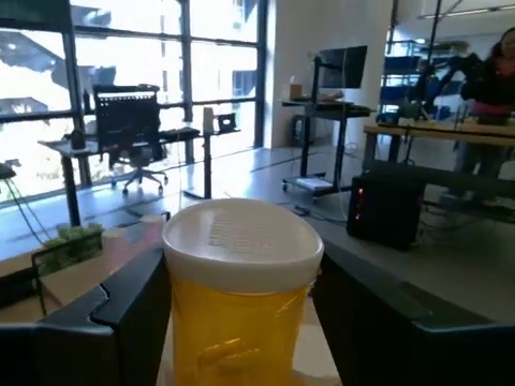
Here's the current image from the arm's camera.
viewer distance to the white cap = 9.1 cm.
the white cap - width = 4.2 cm.
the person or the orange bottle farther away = The person.
